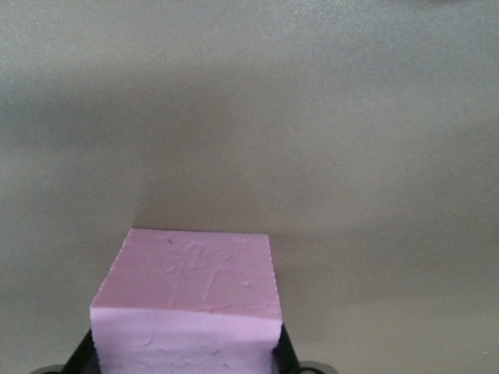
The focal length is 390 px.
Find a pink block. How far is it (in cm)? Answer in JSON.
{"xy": [185, 308], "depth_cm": 12.3}
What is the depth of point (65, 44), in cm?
14.9
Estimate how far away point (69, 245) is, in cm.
18.1
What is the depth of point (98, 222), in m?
0.176
